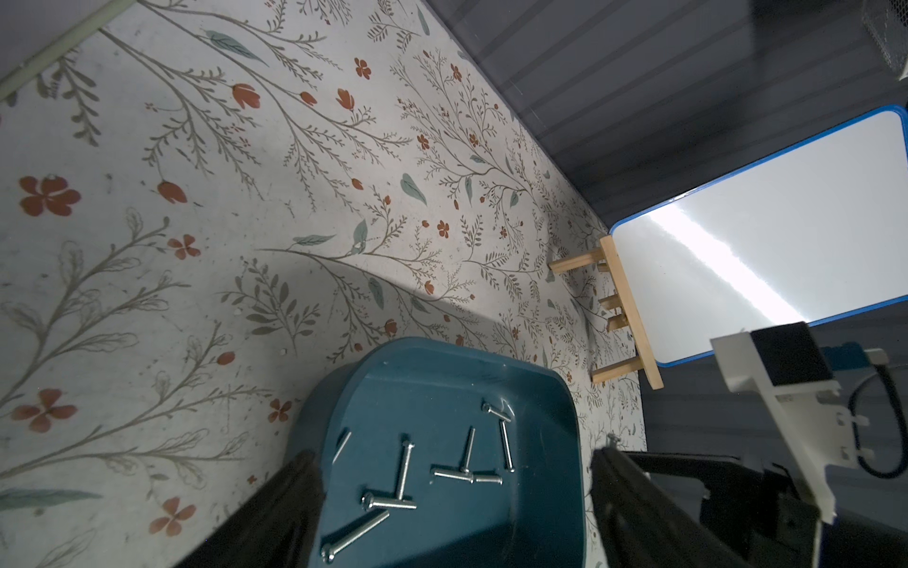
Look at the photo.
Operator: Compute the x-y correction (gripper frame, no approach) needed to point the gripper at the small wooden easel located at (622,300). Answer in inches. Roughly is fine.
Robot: 9 inches to the right; 5 inches down
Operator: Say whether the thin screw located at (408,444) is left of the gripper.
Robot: yes
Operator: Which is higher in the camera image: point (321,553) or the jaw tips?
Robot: the jaw tips
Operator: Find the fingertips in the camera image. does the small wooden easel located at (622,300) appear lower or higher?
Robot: higher
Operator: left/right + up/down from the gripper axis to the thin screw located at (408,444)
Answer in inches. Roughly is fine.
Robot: 1 inch to the left; 4 inches down
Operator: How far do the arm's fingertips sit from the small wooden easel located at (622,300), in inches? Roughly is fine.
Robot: 15 inches
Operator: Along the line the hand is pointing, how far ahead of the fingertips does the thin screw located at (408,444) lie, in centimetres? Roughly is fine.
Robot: 9 centimetres
